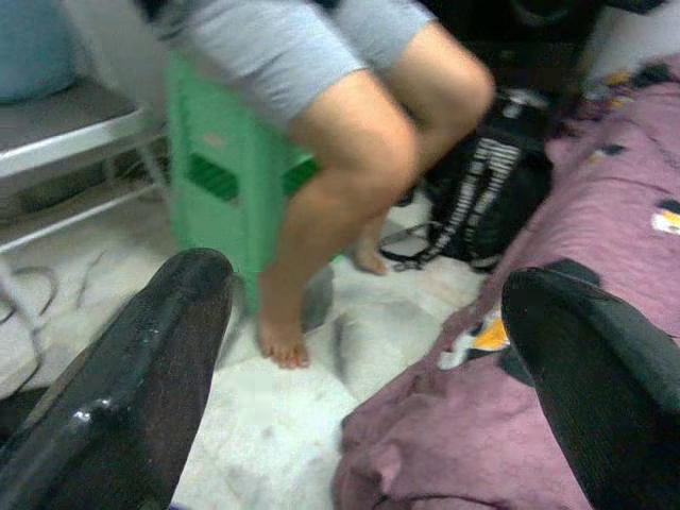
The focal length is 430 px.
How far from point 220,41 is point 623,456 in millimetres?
655

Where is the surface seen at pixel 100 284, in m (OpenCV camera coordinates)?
(-0.574, 0.071, 1.027)

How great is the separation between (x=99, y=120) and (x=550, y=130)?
103.4 centimetres

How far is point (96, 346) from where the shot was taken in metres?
0.064

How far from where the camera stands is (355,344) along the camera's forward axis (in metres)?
0.991

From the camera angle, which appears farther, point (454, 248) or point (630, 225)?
point (454, 248)

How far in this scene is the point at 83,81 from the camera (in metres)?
0.975

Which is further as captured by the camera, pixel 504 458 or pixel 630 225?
pixel 630 225

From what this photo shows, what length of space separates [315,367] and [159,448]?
2.956 feet

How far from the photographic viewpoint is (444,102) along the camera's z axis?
2.408 ft

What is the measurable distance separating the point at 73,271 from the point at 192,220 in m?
0.336

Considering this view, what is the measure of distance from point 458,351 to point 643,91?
0.934 meters

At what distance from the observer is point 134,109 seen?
91.6 centimetres

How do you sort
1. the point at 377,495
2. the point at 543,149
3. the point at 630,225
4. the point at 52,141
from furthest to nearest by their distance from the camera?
the point at 543,149
the point at 52,141
the point at 630,225
the point at 377,495

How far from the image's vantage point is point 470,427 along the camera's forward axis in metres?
0.440

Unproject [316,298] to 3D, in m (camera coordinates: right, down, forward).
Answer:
(-0.064, 0.106, 1.052)

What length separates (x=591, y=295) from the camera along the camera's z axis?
0.258ft

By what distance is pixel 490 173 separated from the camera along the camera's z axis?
1.059 m

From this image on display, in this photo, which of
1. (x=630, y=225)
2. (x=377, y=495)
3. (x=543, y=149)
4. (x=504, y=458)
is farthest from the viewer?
(x=543, y=149)

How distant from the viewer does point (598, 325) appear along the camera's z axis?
0.231ft

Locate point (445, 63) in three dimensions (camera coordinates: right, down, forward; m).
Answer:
(0.171, -0.316, 0.716)

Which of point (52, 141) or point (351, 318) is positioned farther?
point (351, 318)

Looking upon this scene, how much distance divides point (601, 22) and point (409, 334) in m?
0.809
